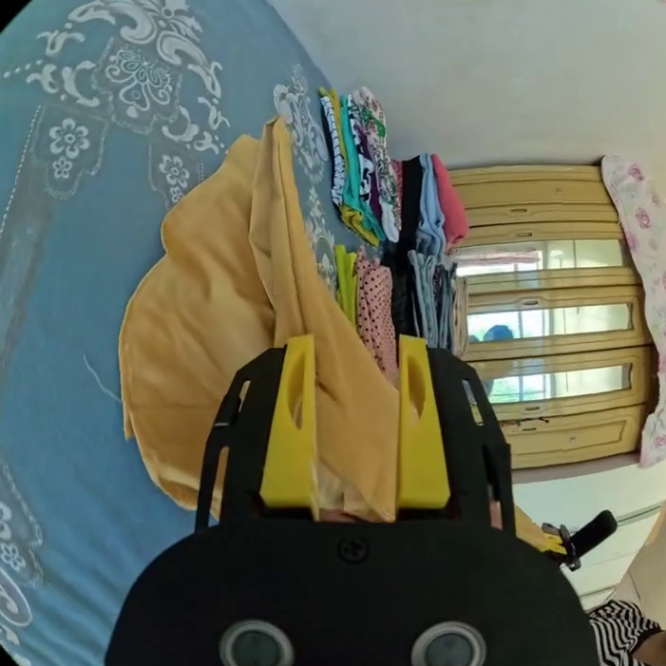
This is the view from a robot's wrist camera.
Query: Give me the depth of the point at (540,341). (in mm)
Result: 1269mm.
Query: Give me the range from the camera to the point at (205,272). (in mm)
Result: Somewhere near 244mm.
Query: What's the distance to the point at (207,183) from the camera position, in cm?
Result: Looks like 25.2cm.
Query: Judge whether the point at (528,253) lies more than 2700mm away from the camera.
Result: no
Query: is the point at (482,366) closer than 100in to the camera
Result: yes
